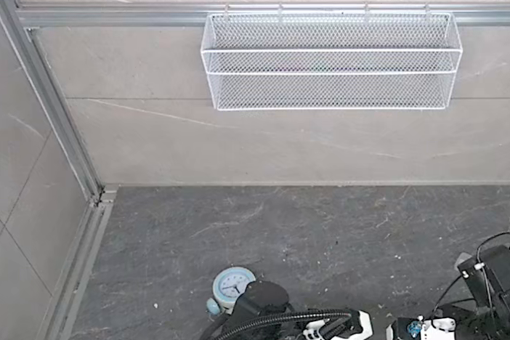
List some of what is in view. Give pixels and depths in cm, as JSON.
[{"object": "white wire mesh basket", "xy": [280, 59], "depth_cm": 91.9}]
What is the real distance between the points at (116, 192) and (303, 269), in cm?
49.7
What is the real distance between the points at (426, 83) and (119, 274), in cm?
71.8
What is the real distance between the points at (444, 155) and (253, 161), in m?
0.439
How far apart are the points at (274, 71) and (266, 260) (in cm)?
38.0
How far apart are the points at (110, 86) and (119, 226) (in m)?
0.298
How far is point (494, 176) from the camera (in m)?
1.261
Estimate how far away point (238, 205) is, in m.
1.207
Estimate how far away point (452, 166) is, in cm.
123.2
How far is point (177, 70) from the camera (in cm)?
103.0
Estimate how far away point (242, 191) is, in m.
1.233
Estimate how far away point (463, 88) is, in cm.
106.2
